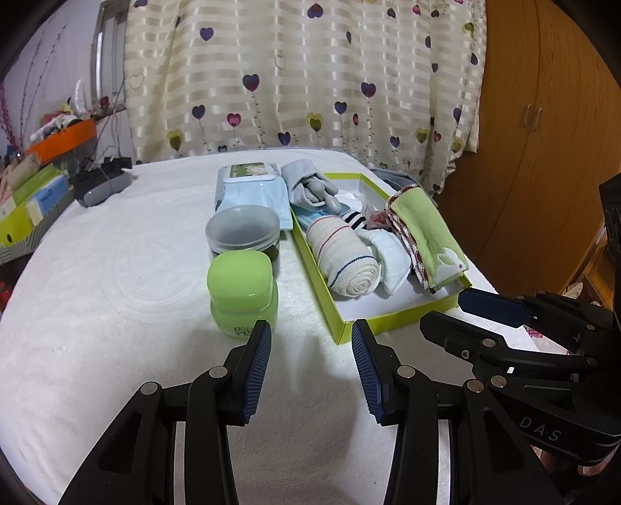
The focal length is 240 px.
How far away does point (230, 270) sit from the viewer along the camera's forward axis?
16.4cm

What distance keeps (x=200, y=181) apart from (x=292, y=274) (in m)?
0.31

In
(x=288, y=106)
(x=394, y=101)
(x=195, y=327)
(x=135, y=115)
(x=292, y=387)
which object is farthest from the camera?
(x=394, y=101)

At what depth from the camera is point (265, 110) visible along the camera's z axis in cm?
65.1

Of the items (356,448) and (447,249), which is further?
(447,249)

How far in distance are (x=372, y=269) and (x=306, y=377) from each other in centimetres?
10.0

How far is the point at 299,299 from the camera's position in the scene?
0.22m

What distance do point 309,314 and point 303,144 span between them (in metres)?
0.71

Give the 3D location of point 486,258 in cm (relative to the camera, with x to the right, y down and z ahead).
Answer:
(76.4, -2.5, 83.3)

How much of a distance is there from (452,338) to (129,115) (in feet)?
2.67

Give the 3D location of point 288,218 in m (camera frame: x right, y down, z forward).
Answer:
(-0.024, -0.050, 0.261)

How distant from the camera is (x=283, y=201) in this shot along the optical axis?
265 mm

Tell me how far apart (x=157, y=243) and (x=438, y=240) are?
1.099 feet

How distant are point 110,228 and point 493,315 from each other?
49.4cm

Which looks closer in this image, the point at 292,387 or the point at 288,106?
the point at 292,387

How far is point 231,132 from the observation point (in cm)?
66.6

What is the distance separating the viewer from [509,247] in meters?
0.71

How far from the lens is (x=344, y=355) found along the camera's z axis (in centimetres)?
18.3

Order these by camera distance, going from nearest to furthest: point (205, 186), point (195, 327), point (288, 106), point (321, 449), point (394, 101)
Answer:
1. point (321, 449)
2. point (195, 327)
3. point (205, 186)
4. point (288, 106)
5. point (394, 101)

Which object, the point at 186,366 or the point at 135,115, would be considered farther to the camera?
the point at 135,115

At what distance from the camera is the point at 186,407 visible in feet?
0.21

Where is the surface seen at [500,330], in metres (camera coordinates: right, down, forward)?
(0.217, 0.076, 0.202)

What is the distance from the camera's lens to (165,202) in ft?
1.15
